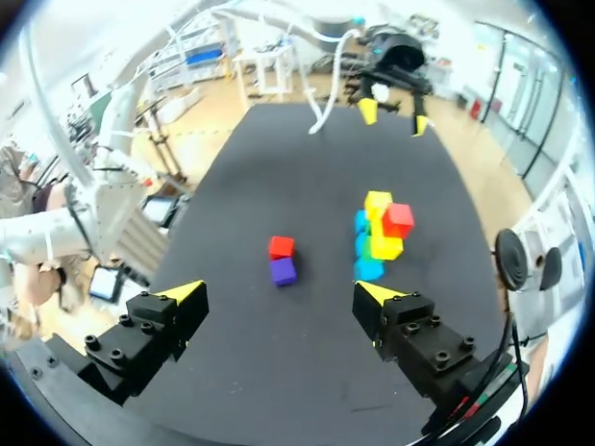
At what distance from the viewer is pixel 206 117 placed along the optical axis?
2166 millimetres

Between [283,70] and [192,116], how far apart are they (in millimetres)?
1427

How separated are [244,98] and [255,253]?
2.353 m

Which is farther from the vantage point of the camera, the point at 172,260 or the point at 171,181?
the point at 171,181

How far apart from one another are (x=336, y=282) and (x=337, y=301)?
0.030 metres

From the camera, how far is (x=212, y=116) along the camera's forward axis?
2.158m

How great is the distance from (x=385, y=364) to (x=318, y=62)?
4.320m

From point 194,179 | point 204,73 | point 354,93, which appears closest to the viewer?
point 194,179

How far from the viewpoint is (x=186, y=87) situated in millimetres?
2926

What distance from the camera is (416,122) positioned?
272 millimetres

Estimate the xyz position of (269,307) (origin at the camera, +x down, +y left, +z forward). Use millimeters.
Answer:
(121, 39, 272)

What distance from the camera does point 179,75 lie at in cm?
309.2

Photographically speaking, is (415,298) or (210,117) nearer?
(415,298)

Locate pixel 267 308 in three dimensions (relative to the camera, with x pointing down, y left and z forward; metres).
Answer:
(0.122, 0.041, 0.271)

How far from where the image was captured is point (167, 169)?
1.438 metres

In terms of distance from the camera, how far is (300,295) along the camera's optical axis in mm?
283

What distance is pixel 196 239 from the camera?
1.097 ft

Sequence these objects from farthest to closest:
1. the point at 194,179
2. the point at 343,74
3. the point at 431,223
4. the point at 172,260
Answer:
1. the point at 343,74
2. the point at 194,179
3. the point at 431,223
4. the point at 172,260

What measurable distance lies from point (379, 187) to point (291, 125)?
31.2 cm

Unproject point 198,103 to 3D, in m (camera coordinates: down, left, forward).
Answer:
(-1.878, 1.545, 2.518)

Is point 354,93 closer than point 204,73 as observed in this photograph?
Yes

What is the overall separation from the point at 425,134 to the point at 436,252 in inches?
17.68

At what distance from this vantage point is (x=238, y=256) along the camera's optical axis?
31.8 centimetres
